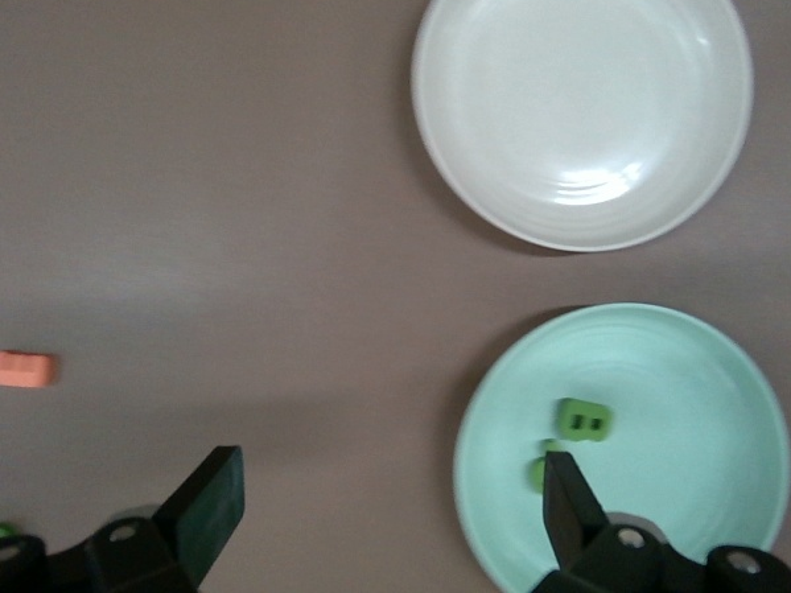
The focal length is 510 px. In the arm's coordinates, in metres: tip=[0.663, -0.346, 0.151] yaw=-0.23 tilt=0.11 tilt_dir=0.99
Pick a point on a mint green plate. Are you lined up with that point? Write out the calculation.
Mint green plate: at (699, 514)
Where the gripper would land: (401, 385)
Error right in the image ~ 0.186 m
Error up in the image ~ -0.085 m
Image right, in the arm's axes = (cos(yaw), sin(yaw)) = (cos(-0.23), sin(-0.23)) = (0.974, -0.228)
Image up, in the arm's axes = (-sin(yaw), cos(yaw)) = (0.228, 0.974)
Move = error right * image right + error up * image up = 0.186 * (0.974, -0.228) + (-0.085) * (0.228, 0.974) = (0.162, -0.125) m
New position = tip + move = (0.663, -0.346) + (0.162, -0.125) = (0.825, -0.471) m
Length of the move = sqrt(0.162**2 + (-0.125)**2) = 0.205 m
Lined up (within 0.02 m)? 0.205 >= 0.02, so no
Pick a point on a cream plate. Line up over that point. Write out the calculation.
Cream plate: at (583, 38)
Where the gripper would land: (401, 385)
Error right in the image ~ 0.117 m
Error up in the image ~ 0.215 m
Image right, in the arm's axes = (cos(yaw), sin(yaw)) = (cos(-0.23), sin(-0.23)) = (0.974, -0.228)
Image up, in the arm's axes = (-sin(yaw), cos(yaw)) = (0.228, 0.974)
Move = error right * image right + error up * image up = 0.117 * (0.974, -0.228) + 0.215 * (0.228, 0.974) = (0.163, 0.183) m
New position = tip + move = (0.663, -0.346) + (0.163, 0.183) = (0.826, -0.163) m
Length of the move = sqrt(0.163**2 + 0.183**2) = 0.245 m
Lined up to begin with (within 0.02 m)? 0.245 >= 0.02, so no
